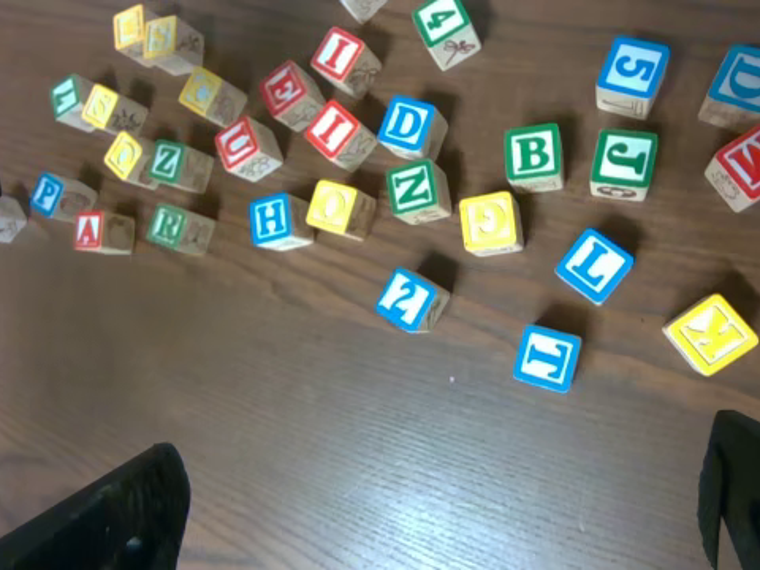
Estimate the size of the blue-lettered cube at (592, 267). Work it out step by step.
Real size ≈ 3.1 cm
Edges: (576, 290), (612, 243)
Size in pixels = √((612 − 576)² + (290 − 243)²) = 59 px
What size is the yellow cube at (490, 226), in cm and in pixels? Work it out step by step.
Real size ≈ 3.4 cm
Edges: (486, 195), (495, 253)
Size in pixels = √((495 − 486)² + (253 − 195)²) = 59 px
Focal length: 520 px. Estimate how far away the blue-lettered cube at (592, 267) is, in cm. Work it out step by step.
Distance = focal length × real size / size in pixels = 520 × 3.1 / 59 = 27.3 cm
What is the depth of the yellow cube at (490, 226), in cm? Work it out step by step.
Distance = focal length × real size / size in pixels = 520 × 3.4 / 59 = 30.0 cm
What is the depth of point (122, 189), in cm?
42.6
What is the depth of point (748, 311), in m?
0.272
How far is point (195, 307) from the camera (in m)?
0.391
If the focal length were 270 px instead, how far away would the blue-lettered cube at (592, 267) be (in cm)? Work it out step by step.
Distance = focal length × real size / size in pixels = 270 × 3.1 / 59 = 14.2 cm
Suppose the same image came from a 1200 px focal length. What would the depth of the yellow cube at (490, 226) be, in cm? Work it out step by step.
Distance = focal length × real size / size in pixels = 1200 × 3.4 / 59 = 69.2 cm
